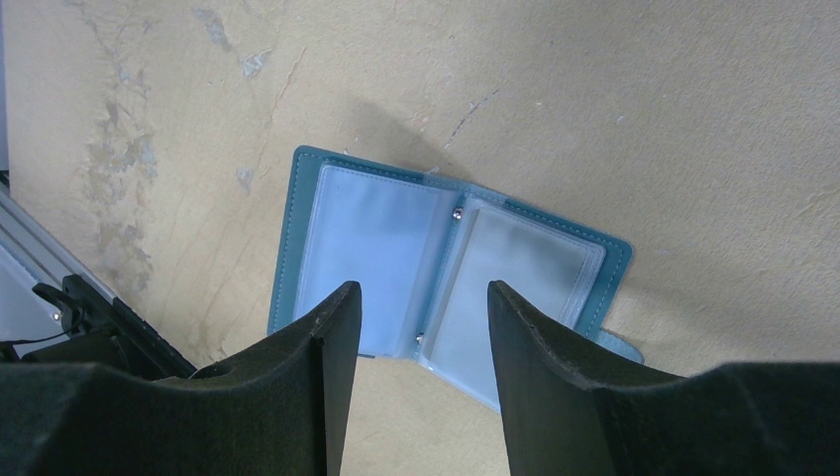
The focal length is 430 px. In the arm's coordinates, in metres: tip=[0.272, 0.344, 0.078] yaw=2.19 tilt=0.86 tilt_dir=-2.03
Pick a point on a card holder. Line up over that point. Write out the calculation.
Card holder: pixel (415, 233)
Going straight down, the gripper lands at: (486, 258)
Offset right in the image ≈ -0.030 m
Offset up in the image ≈ 0.011 m
Image right, in the arm's axes = (cos(yaw), sin(yaw)) = (cos(2.19), sin(2.19)) = (-0.580, 0.814)
Image up, in the arm's axes = (-sin(yaw), cos(yaw)) = (-0.814, -0.580)
Move = offset right × image right + offset up × image up = -0.030 × (-0.580, 0.814) + 0.011 × (-0.814, -0.580) = (0.008, -0.031) m
Goal = tip + move = (0.272, 0.344) + (0.008, -0.031) = (0.280, 0.313) m
Length of the move = √(0.008² + (-0.031)²) = 0.032 m
Lined up before the move (within 0.02 m)? 0.032 ≥ 0.02, so no
